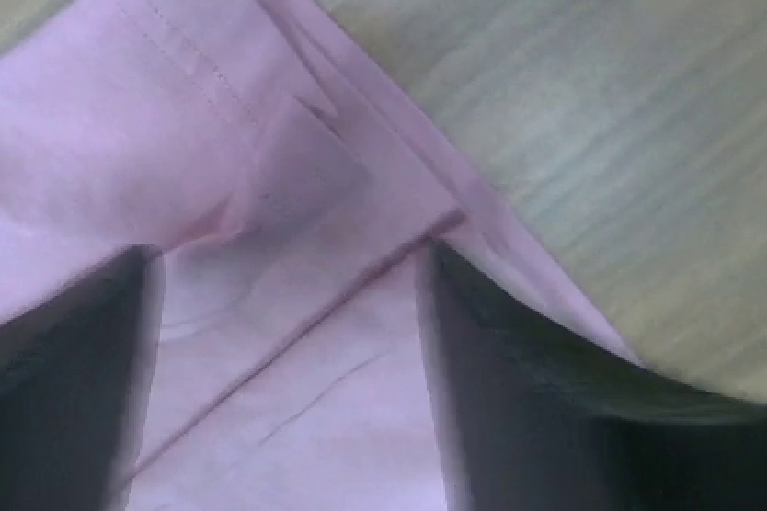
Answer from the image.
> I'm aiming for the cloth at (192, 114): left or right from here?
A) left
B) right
A)
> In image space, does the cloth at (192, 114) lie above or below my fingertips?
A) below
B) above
B)
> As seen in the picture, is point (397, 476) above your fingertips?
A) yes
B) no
B)
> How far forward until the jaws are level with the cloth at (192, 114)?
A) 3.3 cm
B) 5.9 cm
B)
